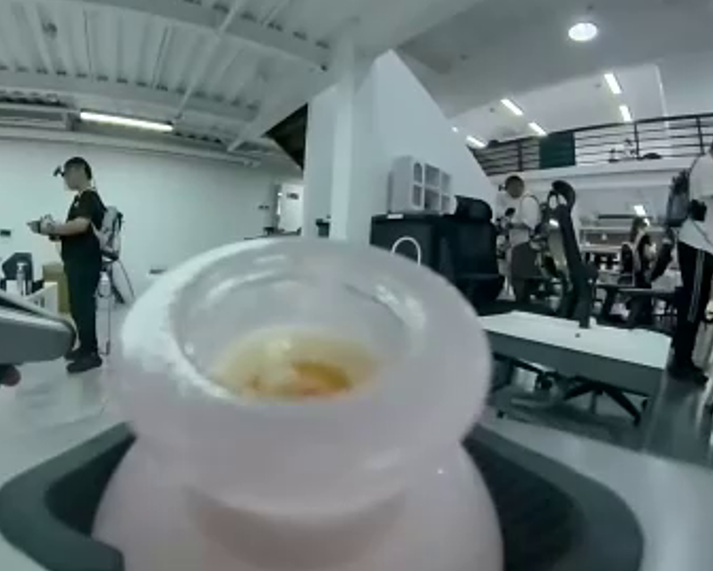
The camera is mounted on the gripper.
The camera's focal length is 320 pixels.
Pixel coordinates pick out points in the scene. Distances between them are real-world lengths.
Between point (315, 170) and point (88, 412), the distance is 2.7 m.
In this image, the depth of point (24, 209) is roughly 3.0 m.
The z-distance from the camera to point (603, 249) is 5.4 m.
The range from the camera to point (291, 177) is 5.1 m.
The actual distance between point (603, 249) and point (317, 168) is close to 5.6 m.
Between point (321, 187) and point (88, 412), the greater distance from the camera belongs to point (321, 187).
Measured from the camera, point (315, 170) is 3.0 m away.
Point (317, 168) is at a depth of 3.0 m.
